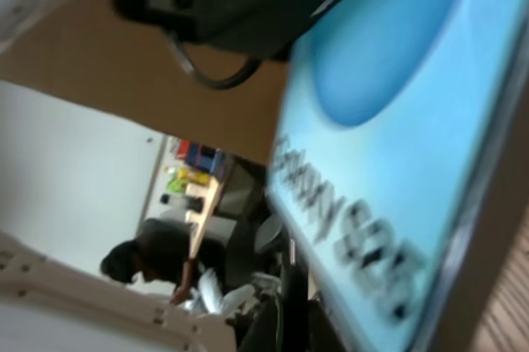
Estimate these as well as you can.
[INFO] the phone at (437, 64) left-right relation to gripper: right
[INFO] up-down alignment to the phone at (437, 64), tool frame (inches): up: 2.6
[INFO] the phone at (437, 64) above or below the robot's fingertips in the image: above
